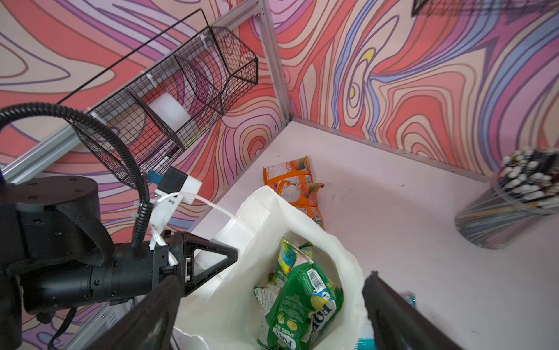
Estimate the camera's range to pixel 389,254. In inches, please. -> Depth: 16.9 in.
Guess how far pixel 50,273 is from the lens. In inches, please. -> I'd estimate 7.4 in.
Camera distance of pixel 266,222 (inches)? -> Around 12.3 in.
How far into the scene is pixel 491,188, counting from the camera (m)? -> That's 0.326 m.
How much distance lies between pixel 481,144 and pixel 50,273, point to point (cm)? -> I get 75.7 cm.
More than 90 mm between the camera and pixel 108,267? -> Yes.
